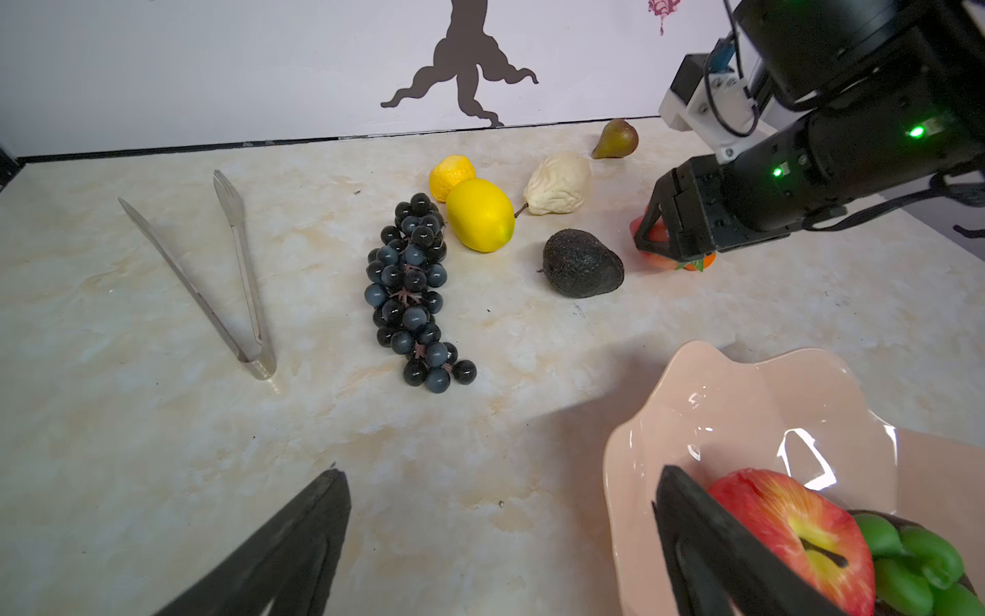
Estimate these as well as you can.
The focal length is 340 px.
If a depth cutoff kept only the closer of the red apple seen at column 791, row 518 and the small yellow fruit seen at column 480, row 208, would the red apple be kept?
yes
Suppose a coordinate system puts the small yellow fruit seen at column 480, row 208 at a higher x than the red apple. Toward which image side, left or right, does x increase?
left
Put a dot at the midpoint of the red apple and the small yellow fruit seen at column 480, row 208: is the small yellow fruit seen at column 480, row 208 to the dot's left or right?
left
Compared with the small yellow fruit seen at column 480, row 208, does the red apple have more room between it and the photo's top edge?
yes
